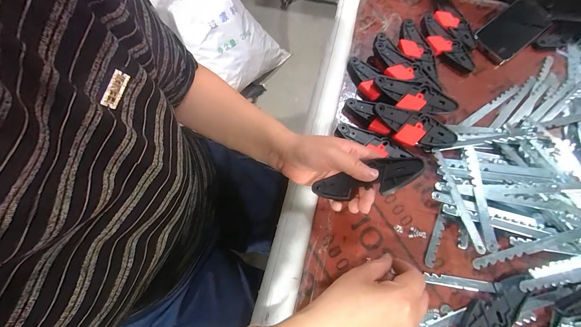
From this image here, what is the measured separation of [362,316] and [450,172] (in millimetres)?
250

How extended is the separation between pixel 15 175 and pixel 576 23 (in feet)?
2.544

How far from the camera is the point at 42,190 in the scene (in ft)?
0.576

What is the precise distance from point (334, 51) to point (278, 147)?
0.723 ft

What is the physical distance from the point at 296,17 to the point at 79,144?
4.643 ft

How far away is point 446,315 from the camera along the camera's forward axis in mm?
318

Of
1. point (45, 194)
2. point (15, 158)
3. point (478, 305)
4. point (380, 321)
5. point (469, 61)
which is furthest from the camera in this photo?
point (469, 61)

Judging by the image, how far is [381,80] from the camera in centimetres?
38.5

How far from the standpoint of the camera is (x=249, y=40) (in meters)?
1.064

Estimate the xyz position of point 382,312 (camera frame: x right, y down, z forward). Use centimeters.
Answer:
(8.1, 13.1, 22.6)

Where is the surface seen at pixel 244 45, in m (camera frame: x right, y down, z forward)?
(-0.188, -0.481, 1.048)

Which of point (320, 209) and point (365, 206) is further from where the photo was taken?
point (320, 209)

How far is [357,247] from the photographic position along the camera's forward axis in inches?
13.51

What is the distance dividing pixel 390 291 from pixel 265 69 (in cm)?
113.3

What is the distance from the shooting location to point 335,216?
13.94 inches

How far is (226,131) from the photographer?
13.22 inches

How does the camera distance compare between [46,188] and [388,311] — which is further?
[388,311]

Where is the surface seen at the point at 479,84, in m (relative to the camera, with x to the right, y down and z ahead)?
(0.312, -0.131, 0.426)

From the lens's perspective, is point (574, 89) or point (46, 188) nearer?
point (46, 188)

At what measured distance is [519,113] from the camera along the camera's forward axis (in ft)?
1.325

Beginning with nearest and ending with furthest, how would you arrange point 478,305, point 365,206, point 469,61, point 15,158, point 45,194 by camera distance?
point 15,158
point 45,194
point 365,206
point 478,305
point 469,61

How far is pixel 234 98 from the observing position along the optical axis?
34.8 centimetres

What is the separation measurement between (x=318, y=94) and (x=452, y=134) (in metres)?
0.205
